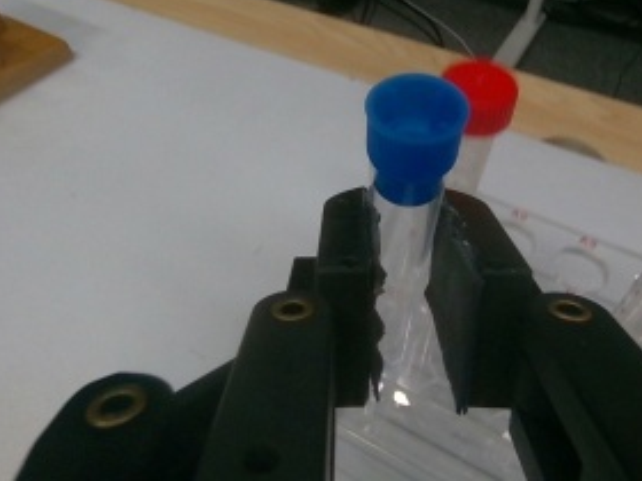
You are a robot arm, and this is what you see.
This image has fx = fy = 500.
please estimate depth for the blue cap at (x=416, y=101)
6.6 cm.

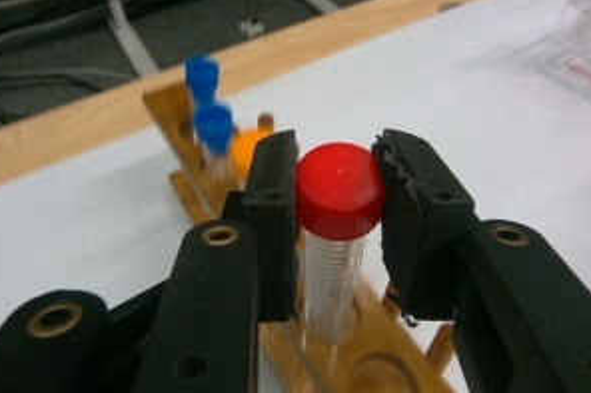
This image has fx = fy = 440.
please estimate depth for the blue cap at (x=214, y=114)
18.4 cm.

